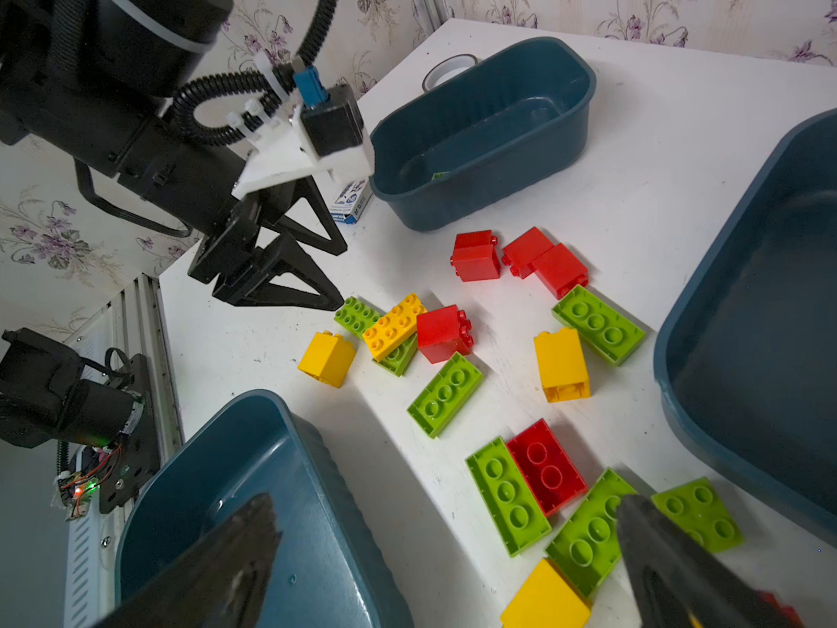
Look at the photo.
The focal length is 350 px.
The arm must reach the yellow lego located at <560, 351>, starting from the yellow brick located at <329, 354>; which direction across the image is that, right or left?
[a] left [b] right
Answer: b
To tap the yellow brick located at <329, 354> on the edge nearest to the gripper, which edge should the gripper aim for, right or left as seen by the camera?
[a] right [b] left
Answer: a
